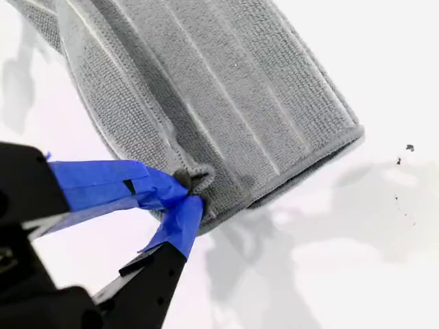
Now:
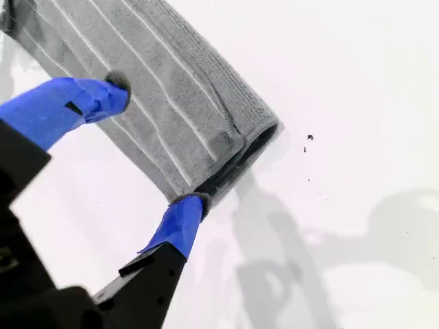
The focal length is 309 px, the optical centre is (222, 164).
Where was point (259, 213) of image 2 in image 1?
[321, 227]
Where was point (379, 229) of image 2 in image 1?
out of view
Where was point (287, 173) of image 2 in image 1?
[368, 187]
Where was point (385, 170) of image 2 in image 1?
out of view
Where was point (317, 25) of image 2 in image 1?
out of view
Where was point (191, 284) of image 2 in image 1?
[221, 289]
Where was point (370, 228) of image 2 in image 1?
out of view
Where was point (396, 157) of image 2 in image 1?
out of view
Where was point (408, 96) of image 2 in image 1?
out of view
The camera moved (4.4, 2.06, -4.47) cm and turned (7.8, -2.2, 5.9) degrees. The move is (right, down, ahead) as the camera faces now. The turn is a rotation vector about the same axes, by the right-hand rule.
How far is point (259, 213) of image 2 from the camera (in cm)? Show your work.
Same point in image 1: (321, 227)
Lens distortion: small
Corrected for the turn = (321, 227) rotated by (-7.8, 2.2, -5.9) degrees = (347, 262)
Disparity in x = 347 − 259 = 88 px
Pixels from centre = 347 − 222 = 125 px
Depth = (focal length × move right − pixels from centre × move ahead) / disparity = (309 × 4.4 − 125 × (-4.47)) / 88 = (1359.6 − (-558.75)) / 88 = 1918.35 / 88 = 21.8 cm
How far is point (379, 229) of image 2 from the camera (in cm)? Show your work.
Same point in image 1: out of view, so can't triangulate
Estimated depth ≈ 18.5 cm
